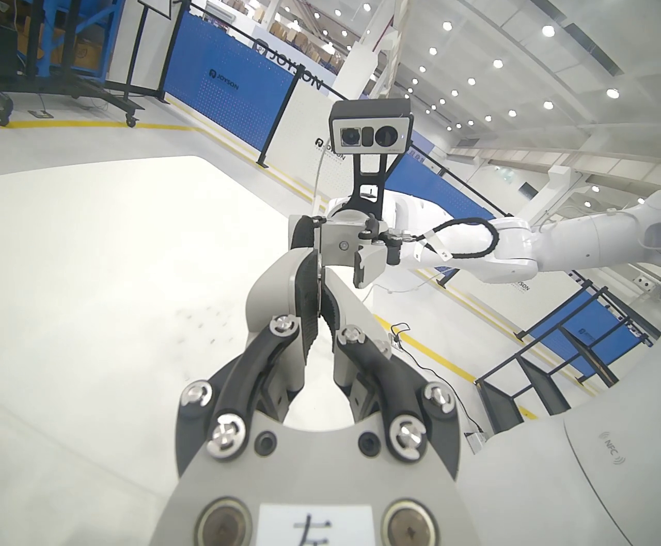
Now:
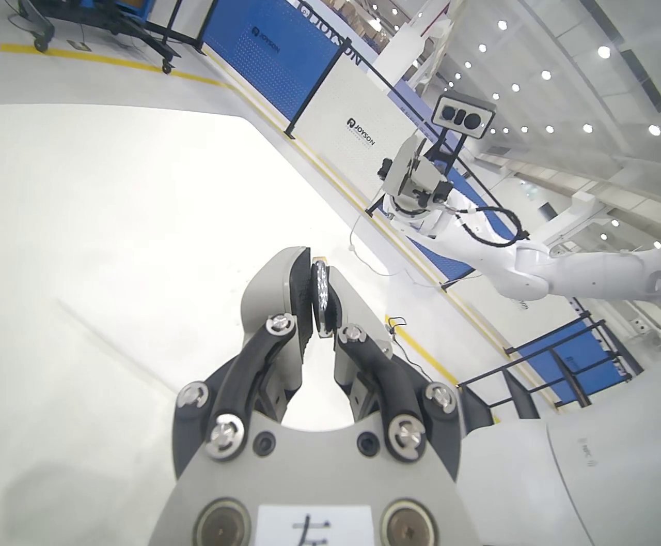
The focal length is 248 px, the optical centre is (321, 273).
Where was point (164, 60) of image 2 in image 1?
[127, 114]
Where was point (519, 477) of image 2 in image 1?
[542, 487]
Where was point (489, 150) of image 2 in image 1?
[459, 144]
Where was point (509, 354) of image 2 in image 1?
[522, 339]
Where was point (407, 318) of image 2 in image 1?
[410, 322]
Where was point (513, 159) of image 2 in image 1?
[484, 148]
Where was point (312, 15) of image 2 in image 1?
[267, 52]
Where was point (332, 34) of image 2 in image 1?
[289, 65]
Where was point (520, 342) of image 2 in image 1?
[529, 324]
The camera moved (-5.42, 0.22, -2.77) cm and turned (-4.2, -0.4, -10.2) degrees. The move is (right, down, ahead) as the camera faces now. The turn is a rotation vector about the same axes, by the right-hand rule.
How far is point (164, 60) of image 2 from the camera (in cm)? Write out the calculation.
In image 1: (127, 114)
Lens distortion: too large to triangulate
Depth by eye ≈ 190.0 cm
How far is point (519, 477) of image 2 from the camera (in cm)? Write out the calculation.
In image 1: (542, 487)
Lens distortion: too large to triangulate
Depth by eye ≈ 32.3 cm
